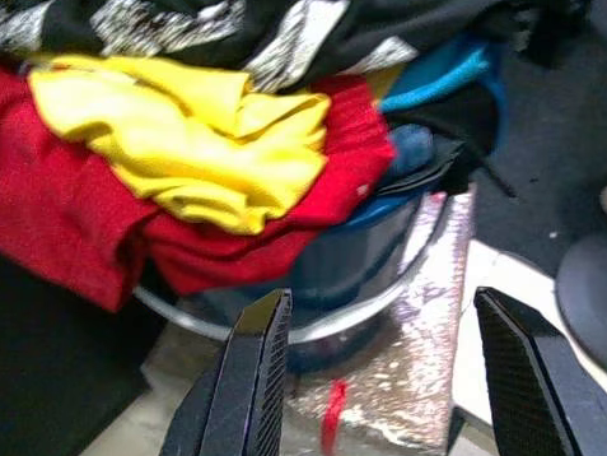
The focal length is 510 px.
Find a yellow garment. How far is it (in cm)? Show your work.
Position in the image: (222, 153)
Edges: (35, 99), (318, 173)
Size in pixels = sqrt((318 - 35)^2 + (173 - 99)^2) = 293 px
True size ≈ 16.1 cm
Depth = focal length * true size / size in pixels = 510 * 16.1 / 293 = 28.0 cm
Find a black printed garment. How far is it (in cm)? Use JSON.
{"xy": [293, 13], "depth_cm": 28.1}
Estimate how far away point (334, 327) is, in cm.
43.6
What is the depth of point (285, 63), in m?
0.29
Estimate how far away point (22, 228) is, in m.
0.31
